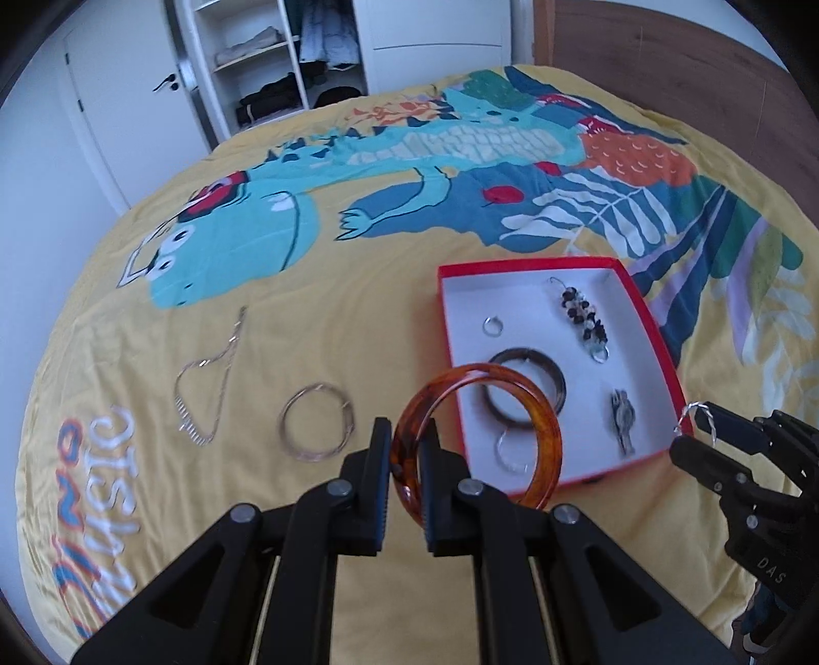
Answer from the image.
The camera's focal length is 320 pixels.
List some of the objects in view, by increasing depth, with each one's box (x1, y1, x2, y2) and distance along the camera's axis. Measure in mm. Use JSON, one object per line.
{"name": "silver ring", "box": [278, 383, 355, 462], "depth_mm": 244}
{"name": "metal bangle bracelet", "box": [481, 347, 567, 429], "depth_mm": 256}
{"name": "silver chain necklace", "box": [174, 306, 247, 447], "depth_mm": 264}
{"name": "black beaded bracelet", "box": [550, 276, 609, 363], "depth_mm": 279}
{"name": "silver ring", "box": [482, 316, 504, 338], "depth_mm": 288}
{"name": "red and white box", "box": [438, 257, 685, 494], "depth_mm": 298}

